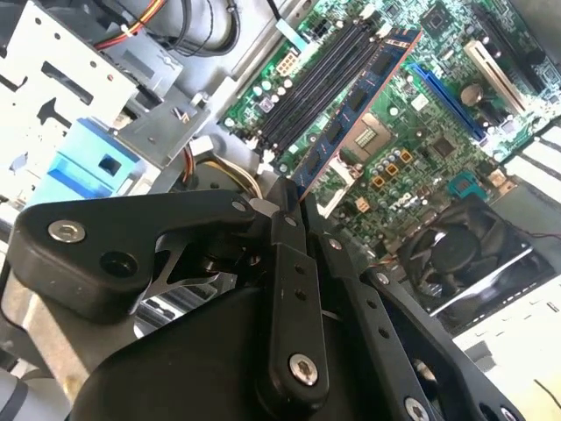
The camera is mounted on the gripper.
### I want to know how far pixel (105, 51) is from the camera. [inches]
~10.8 inches

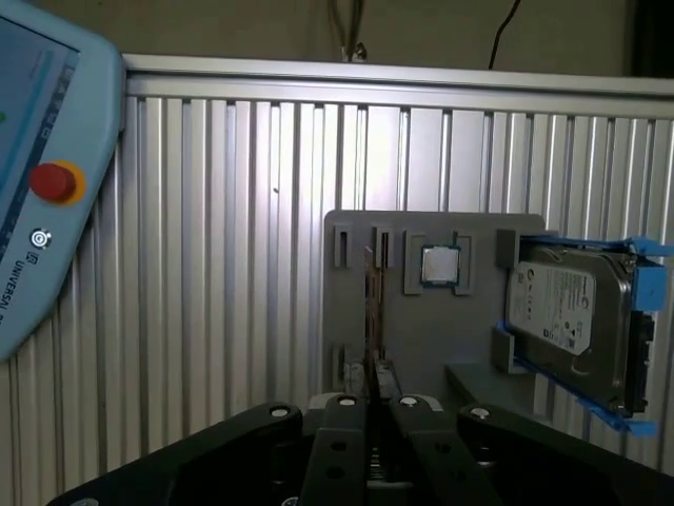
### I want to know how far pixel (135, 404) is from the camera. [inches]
~15.4 inches

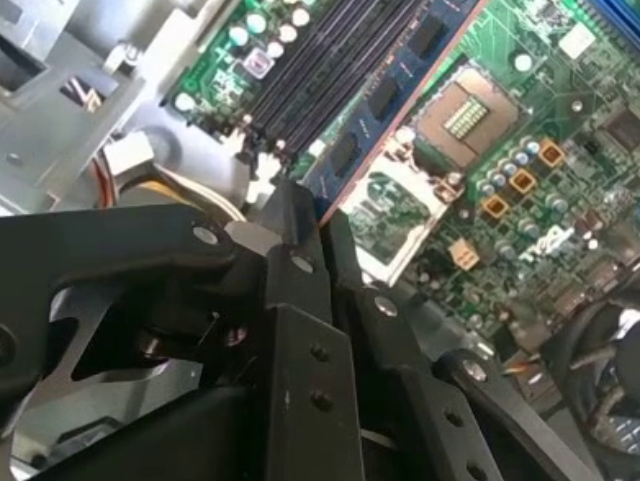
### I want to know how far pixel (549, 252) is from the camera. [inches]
~14.1 inches

